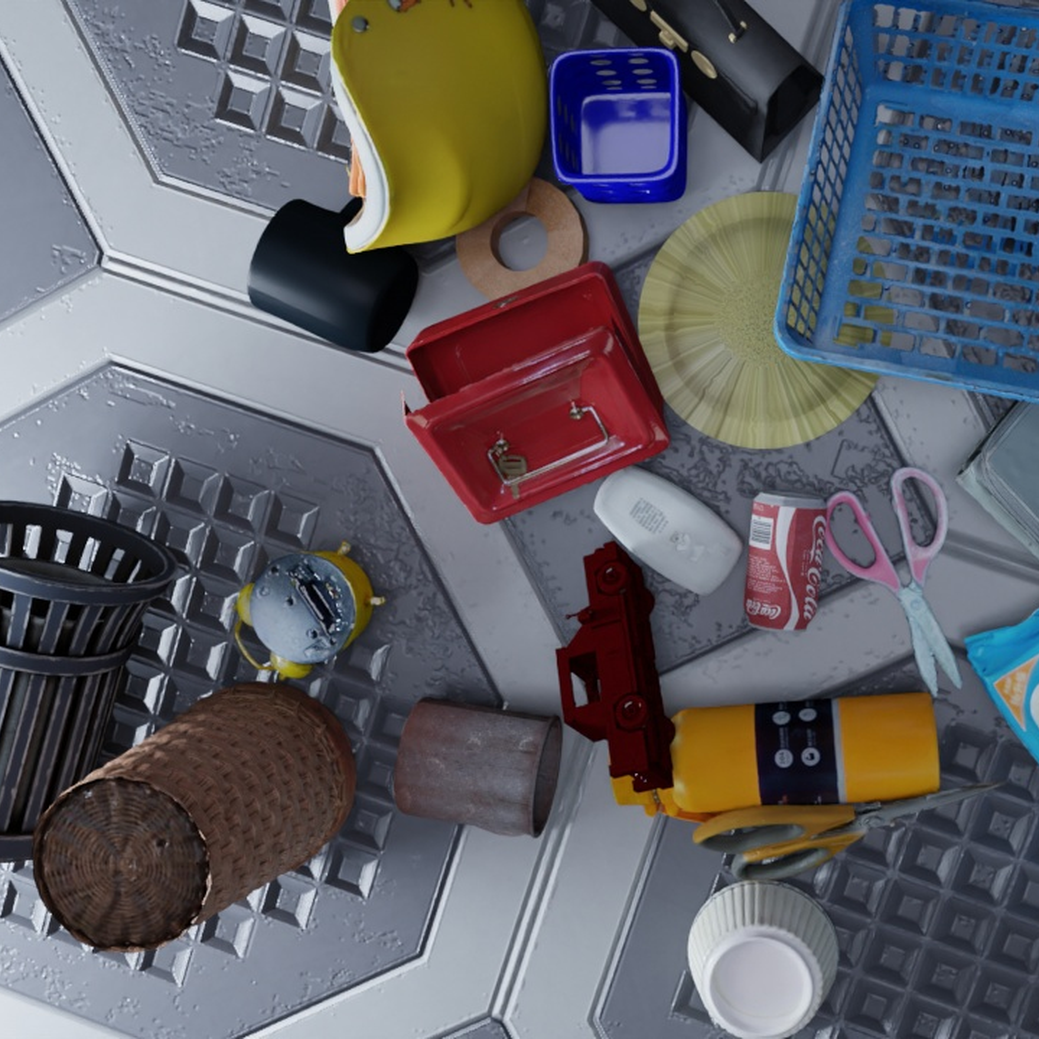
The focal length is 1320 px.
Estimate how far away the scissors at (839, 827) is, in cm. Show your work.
Edges: (702, 823), (989, 791)
Real size across the view ≈ 20.6 cm
Size in the image = sqrt((989 - 702)^2 + (823 - 791)^2) = 289 px
Depth = focal length * real size / size in the image = 1320 * 20.6 / 289 = 94.1 cm
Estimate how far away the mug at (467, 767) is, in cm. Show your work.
Edges: (396, 756), (558, 781)
Real size across the view ≈ 12.2 cm
Size in the image = sqrt((558 - 396)^2 + (781 - 756)^2) = 164 px
Depth = focal length * real size / size in the image = 1320 * 12.2 / 164 = 98.2 cm
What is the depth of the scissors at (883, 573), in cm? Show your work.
Edges: (915, 467), (934, 696)
Real size across the view ≈ 16.8 cm
Size in the image = sqrt((934 - 915)^2 + (696 - 467)^2) = 230 px
Depth = focal length * real size / size in the image = 1320 * 16.8 / 230 = 96.4 cm
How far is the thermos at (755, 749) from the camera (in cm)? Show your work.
Edges: (611, 779), (938, 753)
Real size across the view ≈ 23.8 cm
Size in the image = sqrt((938 - 611)^2 + (779 - 753)^2) = 328 px
Depth = focal length * real size / size in the image = 1320 * 23.8 / 328 = 95.8 cm
